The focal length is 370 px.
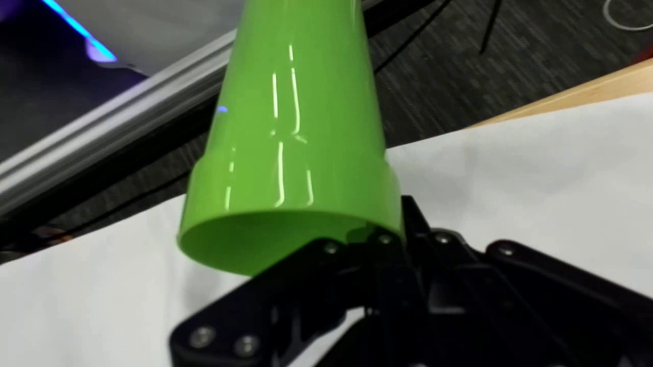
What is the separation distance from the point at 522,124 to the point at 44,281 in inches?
14.73

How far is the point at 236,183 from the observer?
116mm

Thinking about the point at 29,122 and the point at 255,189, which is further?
the point at 29,122

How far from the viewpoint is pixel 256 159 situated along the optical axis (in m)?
0.120

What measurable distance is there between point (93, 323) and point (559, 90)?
1.484 meters

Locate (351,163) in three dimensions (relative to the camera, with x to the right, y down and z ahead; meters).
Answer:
(0.009, -0.007, 0.129)

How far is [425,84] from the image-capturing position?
1398mm

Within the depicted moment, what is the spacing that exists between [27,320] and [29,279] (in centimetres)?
3.2

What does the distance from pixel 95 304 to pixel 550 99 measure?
36.3 cm

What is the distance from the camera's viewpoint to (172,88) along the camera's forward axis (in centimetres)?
28.8

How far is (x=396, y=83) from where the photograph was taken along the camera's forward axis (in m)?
1.420

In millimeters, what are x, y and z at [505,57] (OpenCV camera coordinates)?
(651, -462, 1366)

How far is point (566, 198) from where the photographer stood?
236 millimetres

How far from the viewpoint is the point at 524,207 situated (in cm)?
24.0

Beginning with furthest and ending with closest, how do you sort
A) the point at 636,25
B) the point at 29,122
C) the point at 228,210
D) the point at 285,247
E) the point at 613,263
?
the point at 636,25 > the point at 29,122 > the point at 613,263 > the point at 285,247 > the point at 228,210

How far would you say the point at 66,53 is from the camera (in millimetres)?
364

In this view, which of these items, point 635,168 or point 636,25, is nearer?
point 635,168
